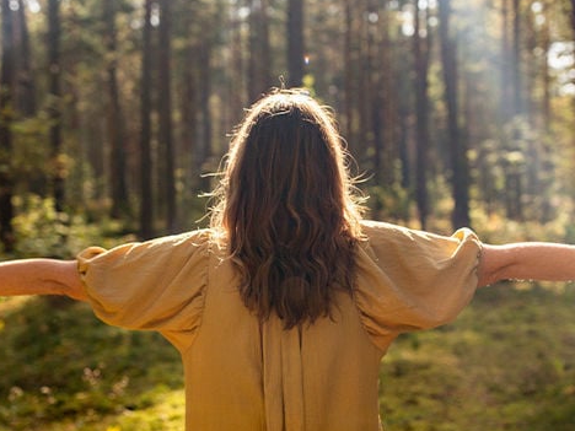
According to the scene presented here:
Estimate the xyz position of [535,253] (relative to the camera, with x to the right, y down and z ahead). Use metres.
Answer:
(0.96, 0.15, 2.68)

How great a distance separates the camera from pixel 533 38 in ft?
107

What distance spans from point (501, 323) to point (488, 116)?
140 feet

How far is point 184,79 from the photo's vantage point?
3446 centimetres

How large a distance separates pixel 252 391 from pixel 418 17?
24378 millimetres

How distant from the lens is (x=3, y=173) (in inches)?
399

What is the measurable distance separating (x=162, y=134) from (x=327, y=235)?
20028 mm

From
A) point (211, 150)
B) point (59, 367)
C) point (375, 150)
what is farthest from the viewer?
point (211, 150)

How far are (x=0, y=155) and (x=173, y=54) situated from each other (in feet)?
76.6

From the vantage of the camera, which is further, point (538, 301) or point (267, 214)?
point (538, 301)

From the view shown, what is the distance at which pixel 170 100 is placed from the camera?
21437 mm

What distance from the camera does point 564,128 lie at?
2957 cm

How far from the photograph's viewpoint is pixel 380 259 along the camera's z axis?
2650 millimetres

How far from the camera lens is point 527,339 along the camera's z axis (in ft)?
33.8

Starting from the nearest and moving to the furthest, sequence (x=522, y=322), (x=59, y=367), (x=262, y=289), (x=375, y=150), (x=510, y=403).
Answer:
1. (x=262, y=289)
2. (x=510, y=403)
3. (x=59, y=367)
4. (x=522, y=322)
5. (x=375, y=150)

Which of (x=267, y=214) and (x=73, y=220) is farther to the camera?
(x=73, y=220)

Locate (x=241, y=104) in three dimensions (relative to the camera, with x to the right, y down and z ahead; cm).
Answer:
(-257, -618, 3888)

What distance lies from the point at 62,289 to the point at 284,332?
2.96 ft

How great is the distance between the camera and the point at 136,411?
793 centimetres

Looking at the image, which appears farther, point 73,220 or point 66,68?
point 66,68

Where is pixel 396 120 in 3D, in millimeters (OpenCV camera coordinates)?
(6568, -5710, 41842)

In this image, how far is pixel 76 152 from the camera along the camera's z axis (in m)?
34.0

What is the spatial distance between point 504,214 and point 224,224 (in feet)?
121
